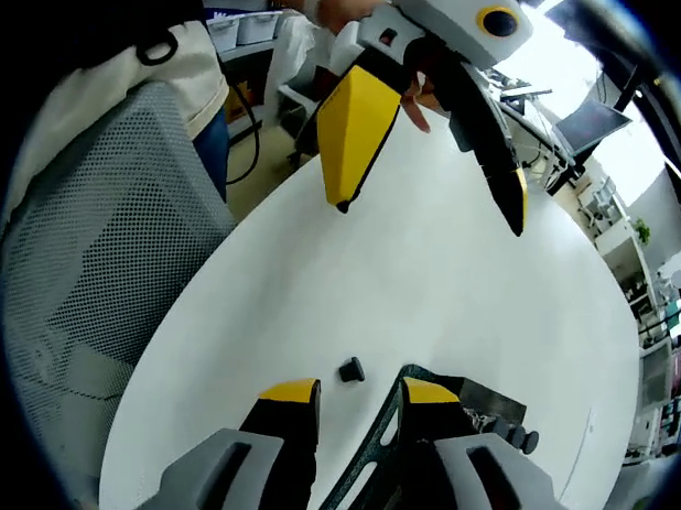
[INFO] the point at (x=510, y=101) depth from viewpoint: 14.6 inches
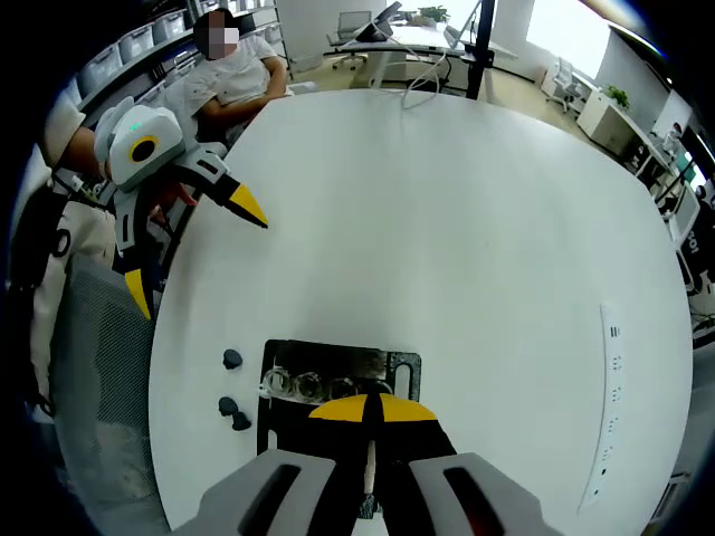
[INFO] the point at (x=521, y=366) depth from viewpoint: 7.1 inches
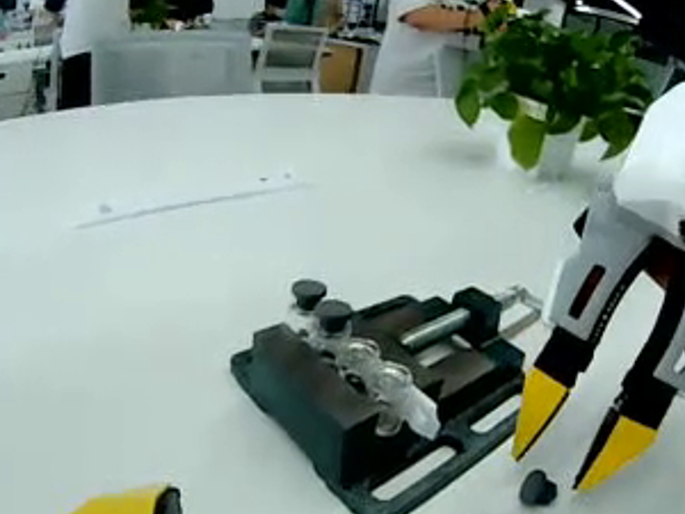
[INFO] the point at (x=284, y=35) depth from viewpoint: 112.9 inches
